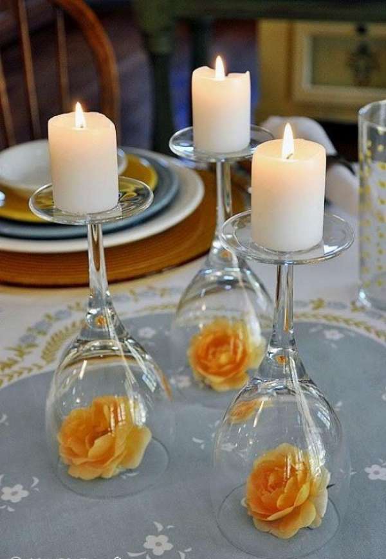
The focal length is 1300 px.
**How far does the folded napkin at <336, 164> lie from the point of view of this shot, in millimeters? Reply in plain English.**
The folded napkin at <336, 164> sits 1133mm from the camera.

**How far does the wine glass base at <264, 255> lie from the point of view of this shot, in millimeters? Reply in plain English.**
The wine glass base at <264, 255> sits 731mm from the camera.

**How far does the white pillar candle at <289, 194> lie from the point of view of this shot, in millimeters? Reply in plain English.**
The white pillar candle at <289, 194> sits 722mm from the camera.

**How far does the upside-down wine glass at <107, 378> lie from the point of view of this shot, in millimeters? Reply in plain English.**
The upside-down wine glass at <107, 378> sits 862mm from the camera.

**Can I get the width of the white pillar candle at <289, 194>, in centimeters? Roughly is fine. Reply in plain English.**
A grasp on the white pillar candle at <289, 194> requires a jaw opening of about 4cm.

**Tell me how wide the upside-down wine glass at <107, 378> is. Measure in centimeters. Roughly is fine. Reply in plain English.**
The width of the upside-down wine glass at <107, 378> is 7cm.

